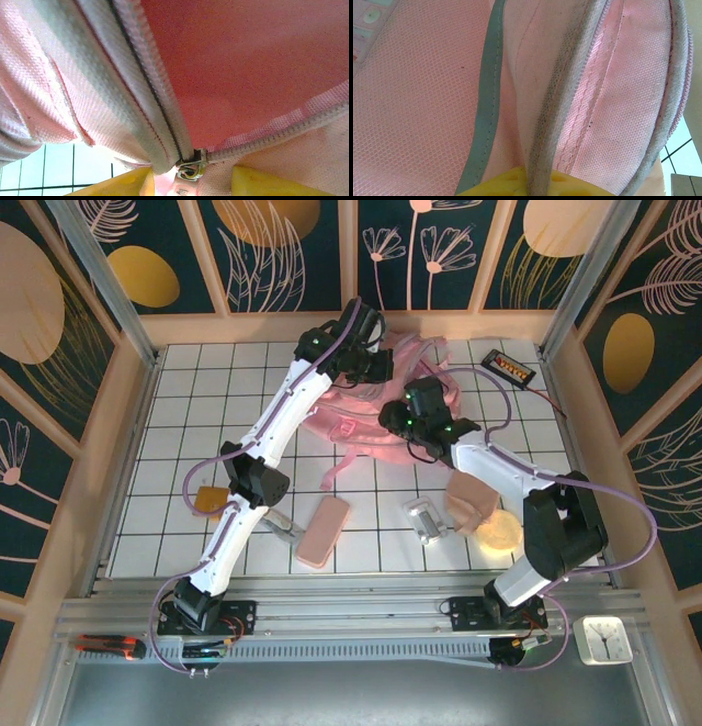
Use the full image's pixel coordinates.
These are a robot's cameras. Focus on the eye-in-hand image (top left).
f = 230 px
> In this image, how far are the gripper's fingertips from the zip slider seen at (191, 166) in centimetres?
0.6 cm.
